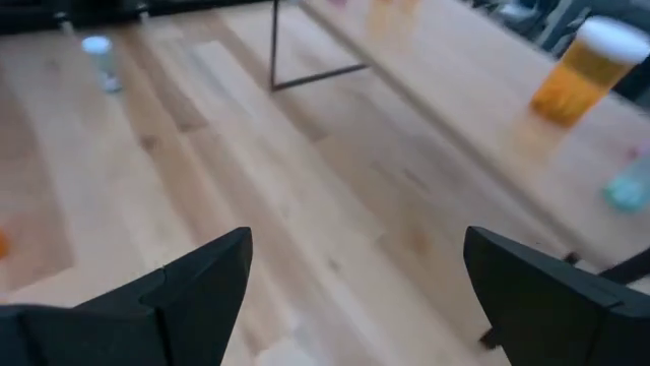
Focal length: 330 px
Q1. Is it the surface at (158, 139) or the surface at (23, 50) that's closer to the camera?
A1. The surface at (158, 139).

Q2. Tell me the distance from the camera to the surface at (223, 189). I need it in inches.
A2. 13.8 in.

Q3. The surface at (437, 108) is how far from the camera (inches)?
A3. 9.9 in.

